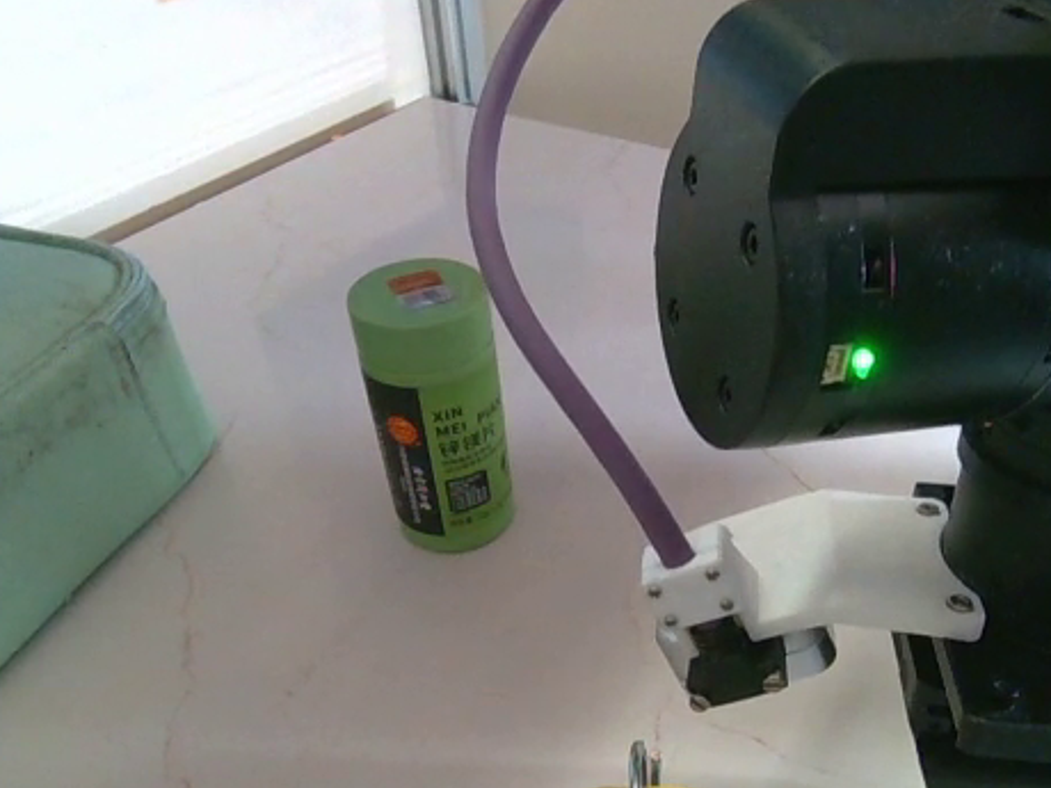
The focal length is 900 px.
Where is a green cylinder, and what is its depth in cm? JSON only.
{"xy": [437, 409], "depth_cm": 32.0}
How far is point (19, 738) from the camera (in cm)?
30.3
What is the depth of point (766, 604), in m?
0.20
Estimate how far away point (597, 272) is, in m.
0.54
